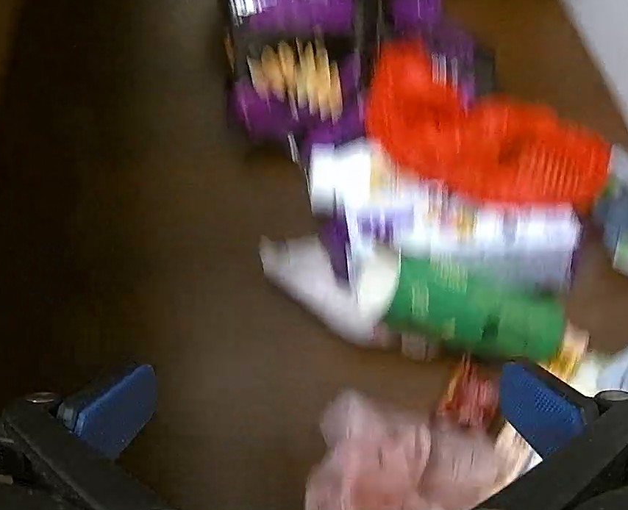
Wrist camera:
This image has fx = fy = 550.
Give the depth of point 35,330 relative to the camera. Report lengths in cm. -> Point 35,330 sits about 35.8 centimetres away.
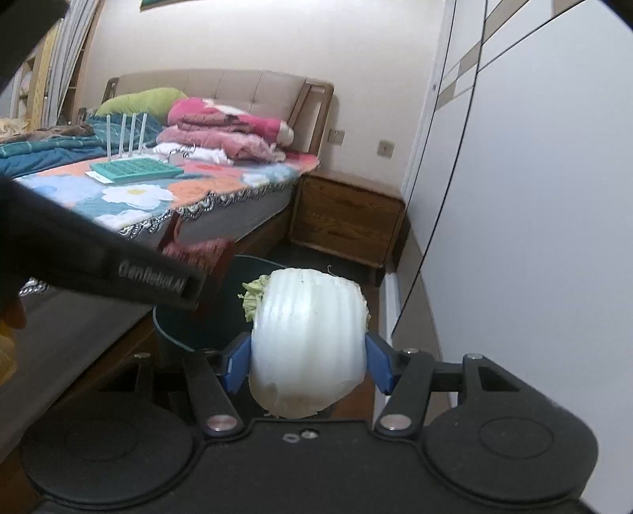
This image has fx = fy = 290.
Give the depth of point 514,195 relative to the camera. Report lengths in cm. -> Point 514,195 sits about 33.8 centimetres away.
